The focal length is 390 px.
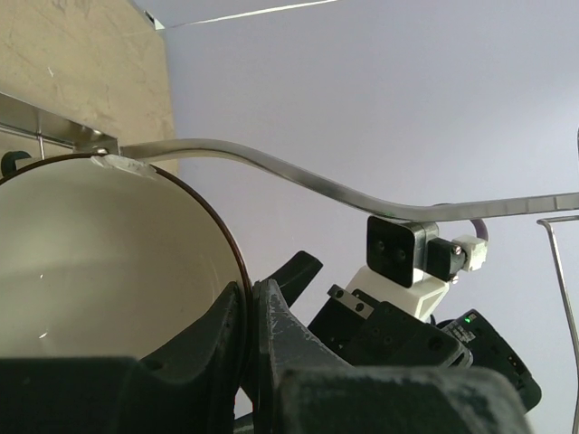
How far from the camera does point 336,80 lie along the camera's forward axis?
60.3cm

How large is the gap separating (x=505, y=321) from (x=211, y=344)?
0.627 meters

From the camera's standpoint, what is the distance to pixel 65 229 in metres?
0.142

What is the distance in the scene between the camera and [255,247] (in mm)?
617

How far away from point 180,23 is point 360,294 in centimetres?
54.0

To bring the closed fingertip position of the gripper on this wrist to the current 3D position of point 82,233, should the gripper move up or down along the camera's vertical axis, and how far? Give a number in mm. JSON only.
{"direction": "up", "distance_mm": 20}

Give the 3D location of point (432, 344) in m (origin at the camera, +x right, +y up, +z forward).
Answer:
(0.071, -0.063, 0.194)

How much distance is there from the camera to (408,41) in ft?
1.954

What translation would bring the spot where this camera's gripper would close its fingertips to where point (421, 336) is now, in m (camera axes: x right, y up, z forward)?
(0.079, -0.034, 0.049)

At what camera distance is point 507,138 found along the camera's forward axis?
59.2cm

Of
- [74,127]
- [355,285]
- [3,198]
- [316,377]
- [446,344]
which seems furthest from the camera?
[74,127]

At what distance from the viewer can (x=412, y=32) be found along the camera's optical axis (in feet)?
1.953

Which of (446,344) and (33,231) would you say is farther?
(446,344)

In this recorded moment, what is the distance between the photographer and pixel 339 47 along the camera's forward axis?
60.2 centimetres

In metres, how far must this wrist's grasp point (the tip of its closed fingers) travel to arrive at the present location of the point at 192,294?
0.025

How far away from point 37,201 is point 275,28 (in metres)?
0.559

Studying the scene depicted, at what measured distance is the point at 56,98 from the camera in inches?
11.82

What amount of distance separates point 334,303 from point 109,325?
153 millimetres

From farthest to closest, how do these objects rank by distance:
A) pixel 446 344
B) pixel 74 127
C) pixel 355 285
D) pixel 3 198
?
pixel 74 127, pixel 355 285, pixel 446 344, pixel 3 198

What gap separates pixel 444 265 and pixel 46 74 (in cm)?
31.8

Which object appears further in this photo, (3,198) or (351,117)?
(351,117)

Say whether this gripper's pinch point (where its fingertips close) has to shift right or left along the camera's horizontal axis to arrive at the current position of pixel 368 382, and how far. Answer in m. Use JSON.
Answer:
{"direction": "right", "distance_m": 0.020}

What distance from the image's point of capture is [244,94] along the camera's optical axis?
2.006 ft

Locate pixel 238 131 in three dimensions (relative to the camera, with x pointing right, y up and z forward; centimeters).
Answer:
(-8.1, 13.5, 61.3)

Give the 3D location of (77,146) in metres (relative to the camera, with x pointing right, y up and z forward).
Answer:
(-0.182, 0.060, 0.324)

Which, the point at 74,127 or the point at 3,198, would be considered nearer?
the point at 3,198

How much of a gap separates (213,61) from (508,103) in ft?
1.489
